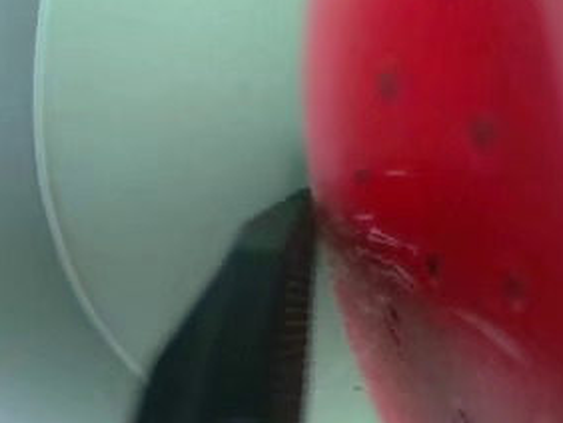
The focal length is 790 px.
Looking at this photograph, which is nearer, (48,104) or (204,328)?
(204,328)

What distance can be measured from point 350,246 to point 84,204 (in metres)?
0.045

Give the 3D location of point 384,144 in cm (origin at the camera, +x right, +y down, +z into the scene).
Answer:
(1.4, -0.9, 10.8)

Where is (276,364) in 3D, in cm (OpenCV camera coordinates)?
(0.0, 1.7, 8.7)

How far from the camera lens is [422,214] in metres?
0.105

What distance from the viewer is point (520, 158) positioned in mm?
92

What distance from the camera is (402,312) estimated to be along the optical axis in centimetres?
11.2

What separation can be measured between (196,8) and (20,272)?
52mm

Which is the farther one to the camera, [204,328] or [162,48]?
[162,48]

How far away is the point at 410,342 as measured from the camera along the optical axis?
112mm

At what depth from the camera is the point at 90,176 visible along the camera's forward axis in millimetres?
132

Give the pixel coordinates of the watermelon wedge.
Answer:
[464,192]

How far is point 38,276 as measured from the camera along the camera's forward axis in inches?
5.41

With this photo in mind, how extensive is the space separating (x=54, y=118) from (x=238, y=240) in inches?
1.67

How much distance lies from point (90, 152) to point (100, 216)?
0.035 ft

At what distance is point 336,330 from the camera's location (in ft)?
0.449

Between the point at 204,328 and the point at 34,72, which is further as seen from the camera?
the point at 34,72

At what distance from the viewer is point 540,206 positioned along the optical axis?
90 millimetres
